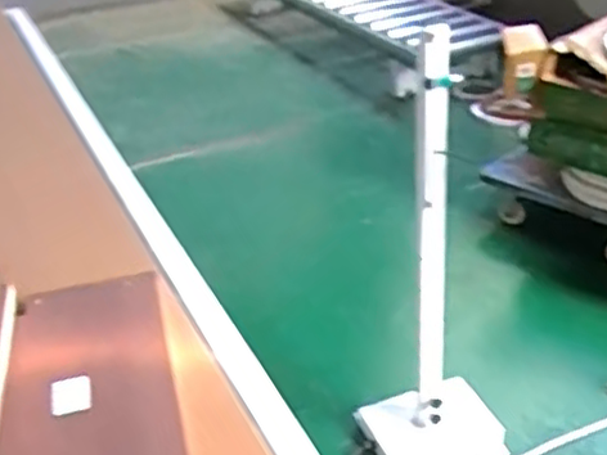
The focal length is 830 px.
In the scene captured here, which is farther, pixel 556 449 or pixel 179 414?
pixel 556 449

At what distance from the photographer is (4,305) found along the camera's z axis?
108.8 centimetres

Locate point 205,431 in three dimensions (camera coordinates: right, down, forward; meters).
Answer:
(-0.120, 0.250, 1.007)

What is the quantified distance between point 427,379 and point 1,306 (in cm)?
122.6

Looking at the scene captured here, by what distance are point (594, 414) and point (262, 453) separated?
54.94 inches

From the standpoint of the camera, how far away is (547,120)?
2773mm

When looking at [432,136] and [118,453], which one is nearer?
[118,453]

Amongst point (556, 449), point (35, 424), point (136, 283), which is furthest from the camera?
point (556, 449)

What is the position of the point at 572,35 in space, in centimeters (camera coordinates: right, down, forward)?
(89.4, -63.7, 274.2)

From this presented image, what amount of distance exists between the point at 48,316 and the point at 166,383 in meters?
0.23

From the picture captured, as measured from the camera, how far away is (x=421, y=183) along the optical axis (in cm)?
171.0

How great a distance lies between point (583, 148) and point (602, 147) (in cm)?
6.1

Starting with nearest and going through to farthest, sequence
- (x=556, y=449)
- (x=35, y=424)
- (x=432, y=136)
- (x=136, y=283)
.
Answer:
(x=35, y=424), (x=136, y=283), (x=432, y=136), (x=556, y=449)

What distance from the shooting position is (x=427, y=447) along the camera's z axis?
6.599 ft

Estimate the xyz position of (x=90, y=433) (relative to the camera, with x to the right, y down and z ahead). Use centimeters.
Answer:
(-25.3, 24.5, 98.1)

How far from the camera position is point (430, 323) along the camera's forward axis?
6.515 feet

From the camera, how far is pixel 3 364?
106.0cm

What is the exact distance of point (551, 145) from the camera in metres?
2.79

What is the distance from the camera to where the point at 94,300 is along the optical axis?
1.13 m

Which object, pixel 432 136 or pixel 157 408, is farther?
pixel 432 136

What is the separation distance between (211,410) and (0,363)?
0.903 feet

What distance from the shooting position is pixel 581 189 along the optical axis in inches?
107.63

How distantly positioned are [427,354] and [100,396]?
46.20 inches
